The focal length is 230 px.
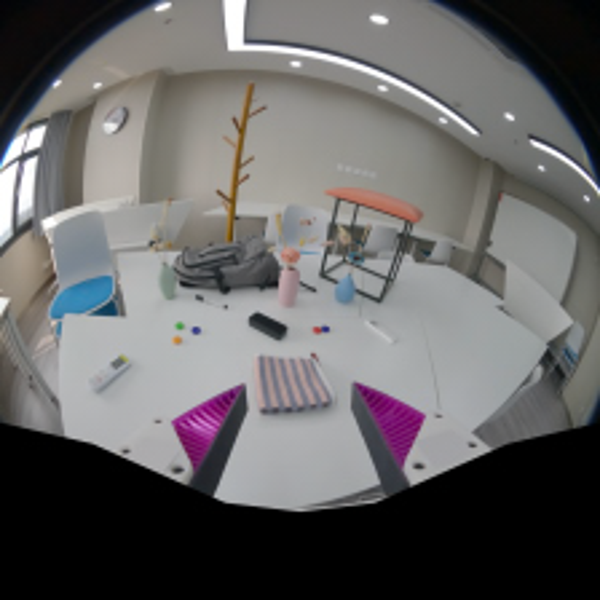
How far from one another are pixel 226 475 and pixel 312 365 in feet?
1.262

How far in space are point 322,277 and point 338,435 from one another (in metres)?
0.838

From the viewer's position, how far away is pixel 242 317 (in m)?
0.819

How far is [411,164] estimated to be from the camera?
9.229 feet

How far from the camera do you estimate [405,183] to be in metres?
2.971

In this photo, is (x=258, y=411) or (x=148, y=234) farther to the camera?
(x=148, y=234)

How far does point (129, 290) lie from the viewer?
819mm

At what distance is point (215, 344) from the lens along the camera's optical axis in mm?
679

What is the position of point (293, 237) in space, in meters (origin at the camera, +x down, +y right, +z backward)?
(-0.511, -0.058, -1.888)

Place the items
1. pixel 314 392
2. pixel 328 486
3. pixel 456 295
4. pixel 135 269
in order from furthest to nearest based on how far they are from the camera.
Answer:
pixel 456 295
pixel 135 269
pixel 314 392
pixel 328 486

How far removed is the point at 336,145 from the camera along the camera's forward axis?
2513 millimetres

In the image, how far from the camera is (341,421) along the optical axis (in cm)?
51.4

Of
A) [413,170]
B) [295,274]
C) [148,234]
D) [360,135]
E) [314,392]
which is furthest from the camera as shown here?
[413,170]

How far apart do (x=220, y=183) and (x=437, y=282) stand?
2.512 metres

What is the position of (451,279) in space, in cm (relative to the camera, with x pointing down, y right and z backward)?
(-15.7, 123.4, -162.8)

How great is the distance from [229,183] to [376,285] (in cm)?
220.4

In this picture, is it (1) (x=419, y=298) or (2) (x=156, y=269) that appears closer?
(2) (x=156, y=269)

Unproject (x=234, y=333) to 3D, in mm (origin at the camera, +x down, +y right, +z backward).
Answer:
(111, -214, -737)

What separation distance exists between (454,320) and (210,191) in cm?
276.1

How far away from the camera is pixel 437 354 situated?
78.6 cm

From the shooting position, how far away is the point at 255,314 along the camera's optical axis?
78.9cm

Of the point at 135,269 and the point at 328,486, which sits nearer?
the point at 328,486

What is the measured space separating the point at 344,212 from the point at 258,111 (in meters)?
2.206
